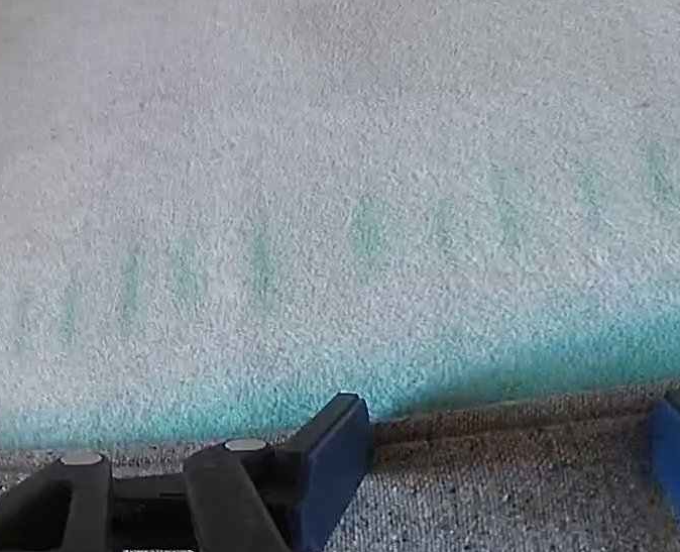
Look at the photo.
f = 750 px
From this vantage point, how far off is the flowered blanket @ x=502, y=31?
about 20.5 cm
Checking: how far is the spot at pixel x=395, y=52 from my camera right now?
about 21.3 cm
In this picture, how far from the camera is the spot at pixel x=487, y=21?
about 20.9 cm
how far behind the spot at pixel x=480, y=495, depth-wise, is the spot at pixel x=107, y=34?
about 10.7 cm
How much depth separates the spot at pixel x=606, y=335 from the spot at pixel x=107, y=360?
about 2.9 cm
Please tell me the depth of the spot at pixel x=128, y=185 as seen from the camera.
about 21.6 cm
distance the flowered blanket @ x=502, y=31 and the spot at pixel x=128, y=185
about 11.7 cm
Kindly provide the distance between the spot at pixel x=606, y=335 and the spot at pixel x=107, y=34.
about 20.4 cm
